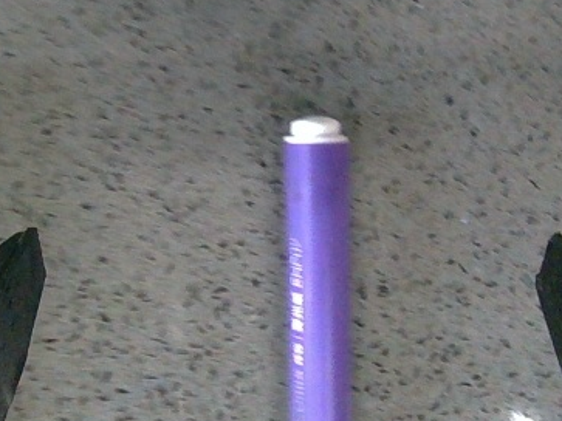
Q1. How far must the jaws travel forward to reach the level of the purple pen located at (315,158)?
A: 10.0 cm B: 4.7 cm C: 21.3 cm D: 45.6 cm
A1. B

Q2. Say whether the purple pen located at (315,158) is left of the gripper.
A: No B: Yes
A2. A

